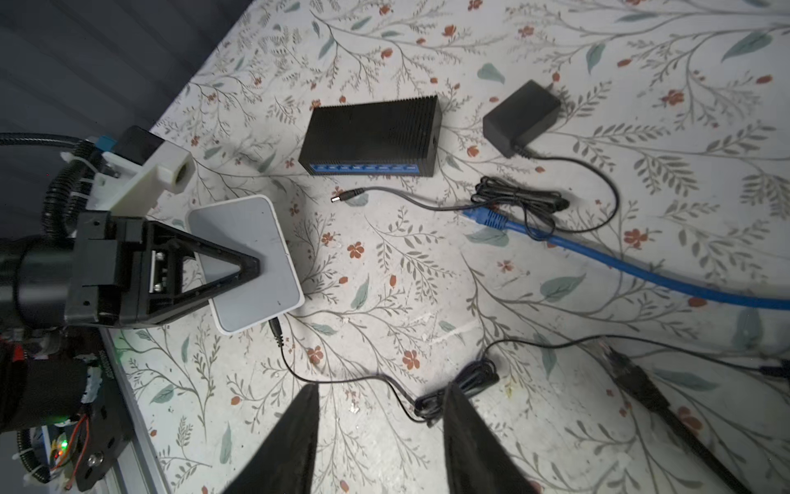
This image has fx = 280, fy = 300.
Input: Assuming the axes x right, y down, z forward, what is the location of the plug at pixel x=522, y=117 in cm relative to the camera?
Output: (11.5, -9.4, 22.5)
